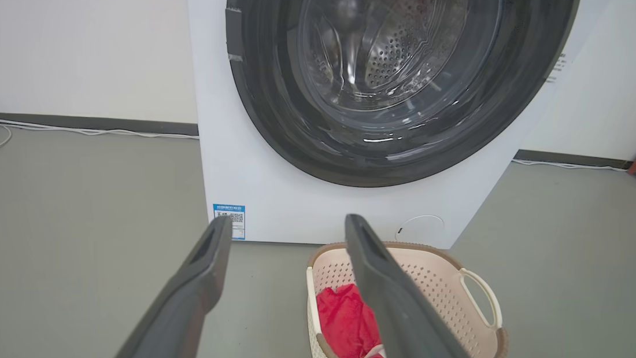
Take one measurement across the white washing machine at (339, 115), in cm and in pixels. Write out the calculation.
True size ≈ 62.4 cm
Edges: (198, 115), (541, 115)
Apparent size = 541 - 198 = 343 px
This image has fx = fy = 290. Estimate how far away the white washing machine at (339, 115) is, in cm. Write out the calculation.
Depth = focal length * true size / apparent size = 290 * 62.4 / 343 = 52.8 cm
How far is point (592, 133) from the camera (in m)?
1.067
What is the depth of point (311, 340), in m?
0.486
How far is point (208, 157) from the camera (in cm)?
54.7
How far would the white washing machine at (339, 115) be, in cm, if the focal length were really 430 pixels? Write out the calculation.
Depth = focal length * true size / apparent size = 430 * 62.4 / 343 = 78.2 cm
